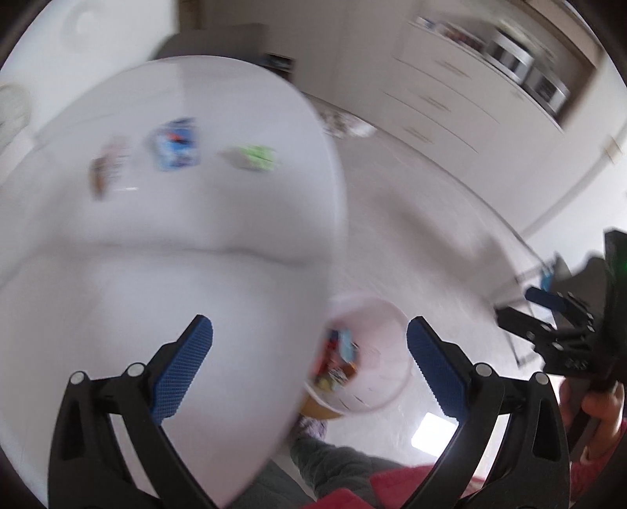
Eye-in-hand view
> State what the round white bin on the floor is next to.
The bin is next to the white table.
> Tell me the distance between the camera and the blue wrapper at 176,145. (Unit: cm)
28.7 centimeters.
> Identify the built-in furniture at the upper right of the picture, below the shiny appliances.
It is a white cabinet with drawers.
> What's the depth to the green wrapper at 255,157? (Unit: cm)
28.7 centimeters.
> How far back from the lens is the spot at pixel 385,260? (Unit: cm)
115.4 centimeters.
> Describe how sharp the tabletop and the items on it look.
They look blurry, while the gripper's fingers in the foreground are sharper.
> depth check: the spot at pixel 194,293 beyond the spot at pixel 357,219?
No.
